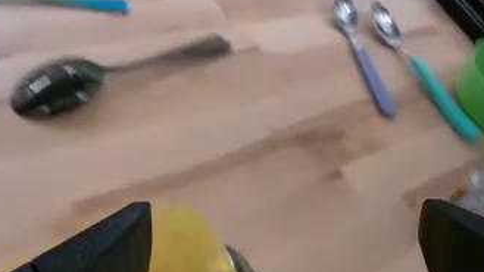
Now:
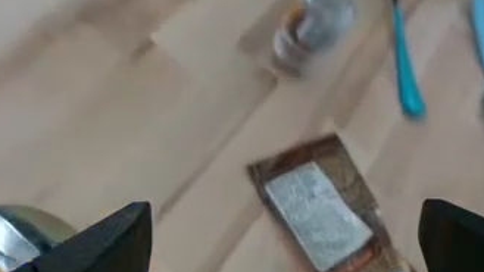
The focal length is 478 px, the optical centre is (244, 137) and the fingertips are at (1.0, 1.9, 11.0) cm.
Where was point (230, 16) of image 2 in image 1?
[402, 174]
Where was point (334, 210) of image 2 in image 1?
out of view
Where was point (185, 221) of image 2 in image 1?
out of view
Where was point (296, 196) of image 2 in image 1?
out of view
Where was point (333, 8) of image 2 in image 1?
out of view
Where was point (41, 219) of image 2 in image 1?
[248, 267]
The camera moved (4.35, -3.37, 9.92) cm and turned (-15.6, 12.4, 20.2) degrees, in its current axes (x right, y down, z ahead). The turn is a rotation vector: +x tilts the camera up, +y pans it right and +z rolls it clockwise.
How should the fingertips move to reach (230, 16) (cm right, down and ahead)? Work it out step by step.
In image 1: (402, 174)
Lens distortion: small
Without the rotation = (402, 174) rotated by (15.6, -12.4, -20.2) degrees = (278, 8)
Shift in x = 278 - 230 = 48 px
Pixels from centre = 278 - 244 = 34 px
Depth = (focal length * move right - pixels from centre * move ahead) / shift = (478 * 4.35 - 34 * 9.92) / 48 = (2079.3 - 337.28) / 48 = 1742.02 / 48 = 36.3 cm
Right of the camera = (x - centre x) * depth / focal length = (230 - 244) * 36.3 / 478 = -1.1 cm
Down from the camera = (y - centre y) * depth / focal length = (16 - 137) * 36.3 / 478 = -9.2 cm
Offset = (right, down, depth) - fingertips = (-1.1, -9.2, 36.3) - (1.0, 1.9, 11.0) = (-2.1, -11.1, 25.3) cm
Between the fingers? no
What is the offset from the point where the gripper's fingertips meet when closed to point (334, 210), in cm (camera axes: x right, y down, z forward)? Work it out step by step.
In image 1: out of view, so can't triangulate
Depth by eye ~ 30.3 cm
Right of the camera = (x - centre x) * depth / focal length = (334 - 244) * 30.3 / 478 = 5.7 cm
Down from the camera = (y - centre y) * depth / focal length = (210 - 137) * 30.3 / 478 = 4.6 cm
Offset = (right, down, depth) - fingertips = (5.7, 4.6, 30.3) - (1.0, 1.9, 11.0) = (4.7, 2.7, 19.3) cm
Between the fingers? no
